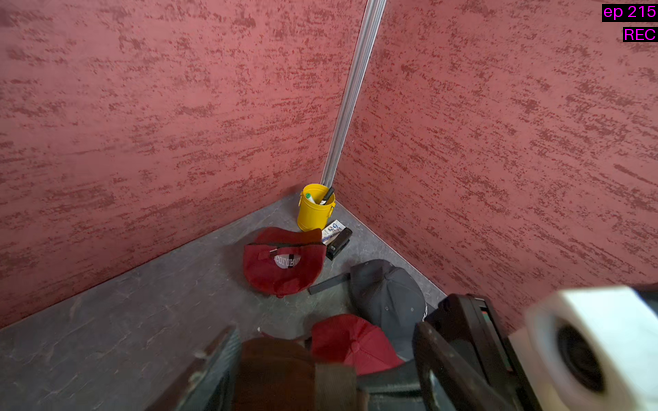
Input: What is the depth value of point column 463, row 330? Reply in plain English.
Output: The camera's distance to point column 463, row 330 comes out to 13.6 centimeters.
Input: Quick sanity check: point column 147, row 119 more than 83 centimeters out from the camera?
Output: Nope
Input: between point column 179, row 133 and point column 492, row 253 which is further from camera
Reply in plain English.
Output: Seen from the camera, of point column 179, row 133 and point column 492, row 253 the further one is point column 492, row 253.
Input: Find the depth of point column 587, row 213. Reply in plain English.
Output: Along the camera's viewing axis, point column 587, row 213 is 46.3 centimeters out.
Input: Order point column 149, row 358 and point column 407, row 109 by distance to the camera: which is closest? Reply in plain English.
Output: When point column 149, row 358 and point column 407, row 109 are compared by distance to the camera, the closer is point column 149, row 358.
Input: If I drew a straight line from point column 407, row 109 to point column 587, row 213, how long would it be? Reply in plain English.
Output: As the crow flies, point column 407, row 109 to point column 587, row 213 is 43.6 centimeters.
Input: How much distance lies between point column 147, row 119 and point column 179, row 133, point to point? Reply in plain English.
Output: The distance of point column 147, row 119 from point column 179, row 133 is about 5.3 centimeters.
